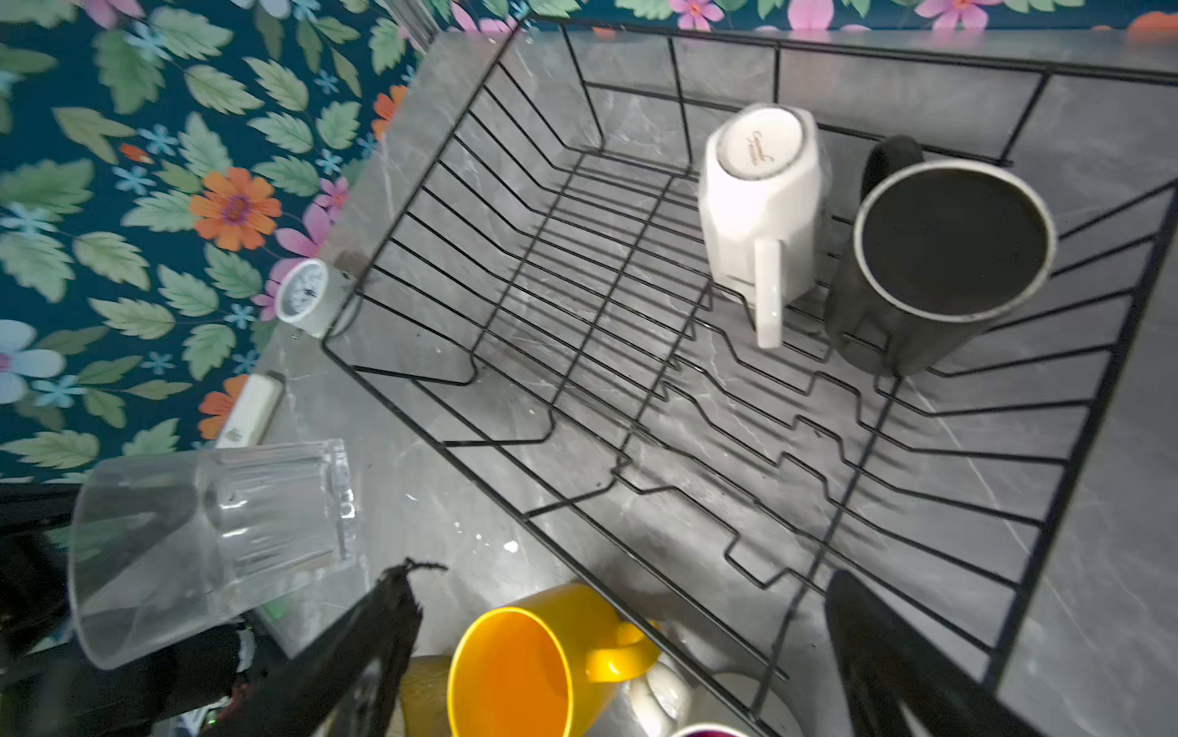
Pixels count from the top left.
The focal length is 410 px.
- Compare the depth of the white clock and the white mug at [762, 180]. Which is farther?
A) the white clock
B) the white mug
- A
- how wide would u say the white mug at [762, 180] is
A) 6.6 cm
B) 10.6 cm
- A
